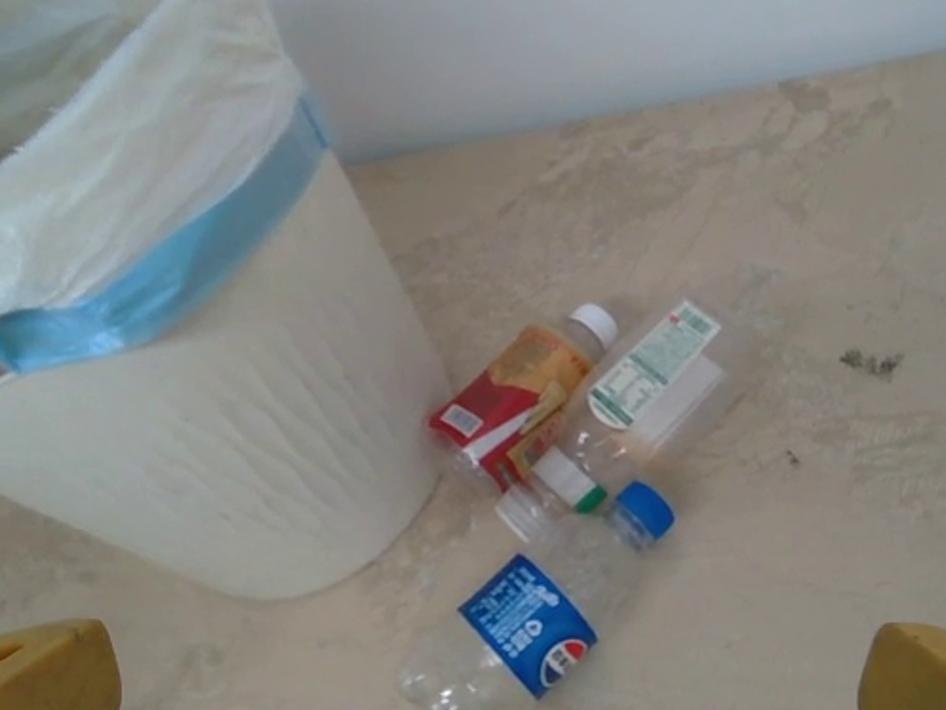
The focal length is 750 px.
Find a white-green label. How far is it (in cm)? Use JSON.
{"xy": [632, 383], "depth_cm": 38.8}
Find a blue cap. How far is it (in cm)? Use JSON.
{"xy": [642, 501], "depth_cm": 37.6}
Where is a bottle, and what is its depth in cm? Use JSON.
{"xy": [532, 625], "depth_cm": 34.3}
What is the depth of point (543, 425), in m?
0.419
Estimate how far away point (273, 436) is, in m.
0.340
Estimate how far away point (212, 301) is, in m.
0.279
